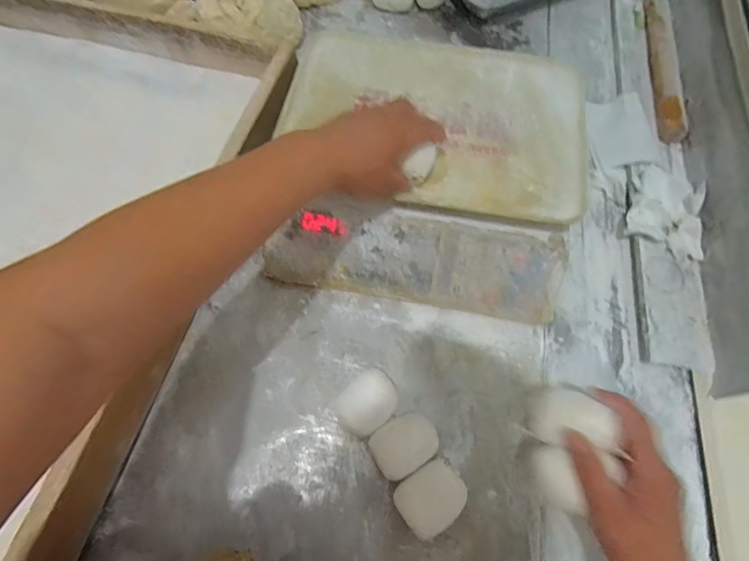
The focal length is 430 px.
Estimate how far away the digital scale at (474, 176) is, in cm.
51.5
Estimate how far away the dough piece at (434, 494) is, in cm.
40.4
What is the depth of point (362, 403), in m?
0.409
